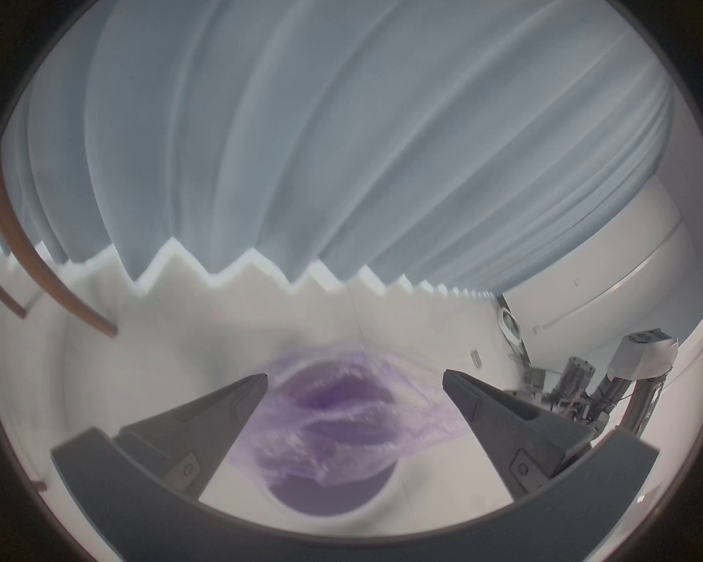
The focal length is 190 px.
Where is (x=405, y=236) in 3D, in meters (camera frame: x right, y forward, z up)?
(0.162, 0.548, 0.133)

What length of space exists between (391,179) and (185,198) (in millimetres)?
387

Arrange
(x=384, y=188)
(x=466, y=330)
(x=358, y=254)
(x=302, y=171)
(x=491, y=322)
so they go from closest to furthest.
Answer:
(x=302, y=171)
(x=384, y=188)
(x=358, y=254)
(x=466, y=330)
(x=491, y=322)

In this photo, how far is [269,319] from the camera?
442 millimetres

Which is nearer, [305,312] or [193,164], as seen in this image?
[193,164]

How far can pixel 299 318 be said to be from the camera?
49.1cm

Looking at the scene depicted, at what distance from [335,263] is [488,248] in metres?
0.669

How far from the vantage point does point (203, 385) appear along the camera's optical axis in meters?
0.290

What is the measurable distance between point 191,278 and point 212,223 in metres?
0.212

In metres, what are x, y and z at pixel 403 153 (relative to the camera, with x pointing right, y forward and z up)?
(0.102, 0.320, 0.250)

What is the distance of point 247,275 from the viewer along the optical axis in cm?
45.8

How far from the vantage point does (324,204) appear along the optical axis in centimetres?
30.7

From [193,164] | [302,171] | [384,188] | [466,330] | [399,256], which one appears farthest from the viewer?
[466,330]

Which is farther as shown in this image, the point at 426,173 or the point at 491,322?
the point at 491,322

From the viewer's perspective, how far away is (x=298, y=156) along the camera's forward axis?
0.271m

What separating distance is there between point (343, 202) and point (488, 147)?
0.961 ft

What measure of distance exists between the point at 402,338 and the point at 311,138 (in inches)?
26.25

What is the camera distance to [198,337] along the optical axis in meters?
0.324

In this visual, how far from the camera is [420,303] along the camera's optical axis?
85.7cm

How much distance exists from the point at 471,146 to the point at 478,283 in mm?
1127

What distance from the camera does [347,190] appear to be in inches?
11.07

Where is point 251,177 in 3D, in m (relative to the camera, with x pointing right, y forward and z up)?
(-0.150, 0.246, 0.158)
